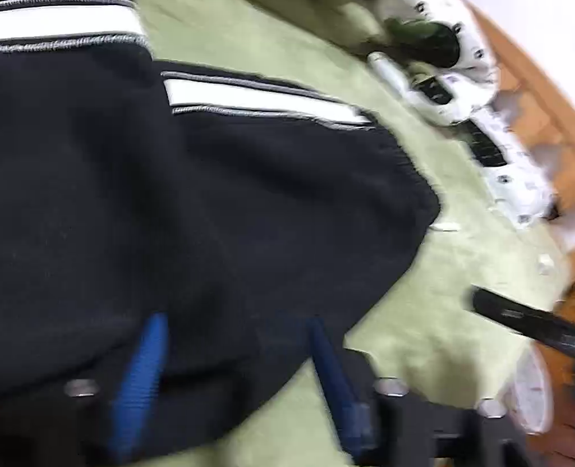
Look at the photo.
Which has the larger depth value, the spot at pixel (x=439, y=134) or the spot at pixel (x=135, y=465)? -> the spot at pixel (x=439, y=134)
How much distance lies between the spot at pixel (x=489, y=415) and the spot at pixel (x=439, y=134), point to point? -> 81.1 centimeters
How far back from the lens is the spot at pixel (x=223, y=431)? -> 16.0 centimeters
Is the spot at pixel (x=489, y=415) nearer to the camera than the spot at pixel (x=17, y=260), or the other way round? -> the spot at pixel (x=489, y=415)
